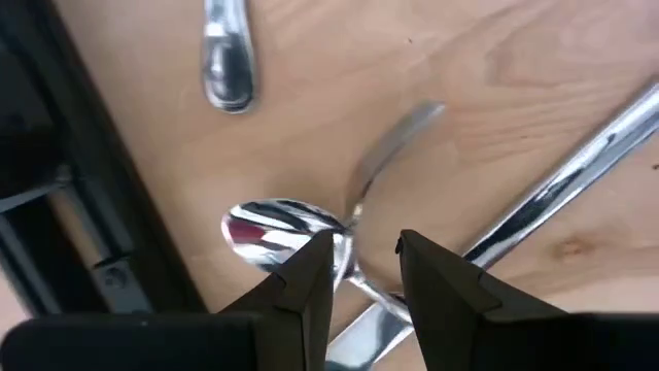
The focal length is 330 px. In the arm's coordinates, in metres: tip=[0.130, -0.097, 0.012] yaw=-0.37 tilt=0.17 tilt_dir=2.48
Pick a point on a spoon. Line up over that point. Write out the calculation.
Spoon: at (271, 226)
Going straight down, the gripper lands at: (367, 218)
Error right in the image ≈ -0.035 m
Error up in the image ≈ 0.000 m
Image right, in the arm's axes = (cos(yaw), sin(yaw)) = (cos(-0.37), sin(-0.37)) = (0.932, -0.362)
Image up, in the arm's axes = (-sin(yaw), cos(yaw)) = (0.362, 0.932)
Move = error right × image right + error up × image up = -0.035 × (0.932, -0.362) + 0.000 × (0.362, 0.932) = (-0.033, 0.013) m
New position = tip + move = (0.130, -0.097) + (-0.033, 0.013) = (0.097, -0.084) m
Length of the move = √((-0.033)² + 0.013²) = 0.035 m
Already lined up (within 0.02 m)? 0.035 ≥ 0.02, so no
